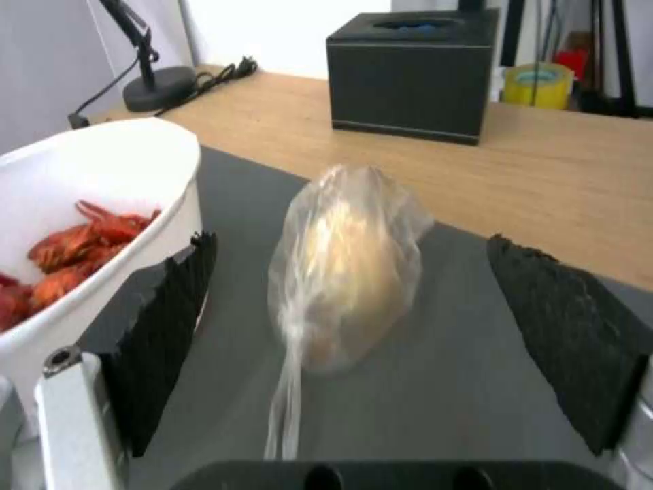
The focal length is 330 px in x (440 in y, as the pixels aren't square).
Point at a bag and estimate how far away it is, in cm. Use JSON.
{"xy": [347, 265], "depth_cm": 21.7}
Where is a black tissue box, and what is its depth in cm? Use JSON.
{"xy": [415, 65], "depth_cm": 40.8}
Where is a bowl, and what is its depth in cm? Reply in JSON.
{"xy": [82, 204], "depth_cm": 33.7}
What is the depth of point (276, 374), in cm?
23.0
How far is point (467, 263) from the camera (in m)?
0.273
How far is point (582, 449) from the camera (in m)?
0.176
